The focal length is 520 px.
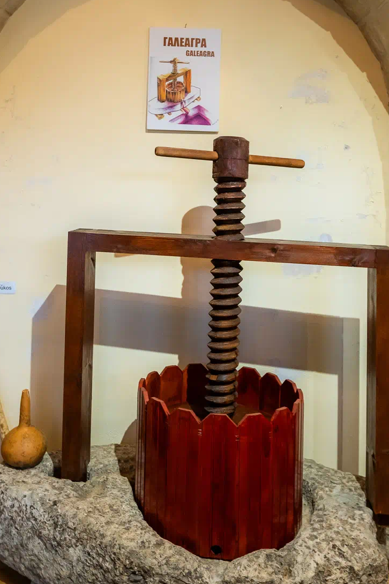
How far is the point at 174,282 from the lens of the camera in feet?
6.01

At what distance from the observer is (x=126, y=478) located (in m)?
1.57

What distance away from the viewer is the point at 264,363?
6.04 feet

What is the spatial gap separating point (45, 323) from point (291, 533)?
1058 millimetres

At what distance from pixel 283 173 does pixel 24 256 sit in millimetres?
962

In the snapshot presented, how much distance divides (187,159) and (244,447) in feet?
3.23

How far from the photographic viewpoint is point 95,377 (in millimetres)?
1865

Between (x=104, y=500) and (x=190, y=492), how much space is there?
26 cm

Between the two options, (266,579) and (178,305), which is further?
(178,305)

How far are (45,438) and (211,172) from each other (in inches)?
41.4

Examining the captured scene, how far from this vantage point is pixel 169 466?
136 centimetres

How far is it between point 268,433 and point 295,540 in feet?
0.88

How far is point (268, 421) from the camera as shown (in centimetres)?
131

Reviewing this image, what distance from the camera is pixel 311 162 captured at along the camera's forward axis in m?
1.77

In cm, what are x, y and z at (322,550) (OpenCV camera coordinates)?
(30, 61, 126)

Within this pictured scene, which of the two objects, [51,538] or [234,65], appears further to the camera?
[234,65]

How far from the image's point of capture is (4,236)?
1835 mm

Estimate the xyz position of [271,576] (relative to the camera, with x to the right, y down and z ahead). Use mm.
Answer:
(176, 646, 1213)

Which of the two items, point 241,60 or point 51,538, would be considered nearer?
point 51,538

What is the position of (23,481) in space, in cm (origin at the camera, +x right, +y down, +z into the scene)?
(-48, 53, 146)

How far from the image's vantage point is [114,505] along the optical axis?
1.42 m
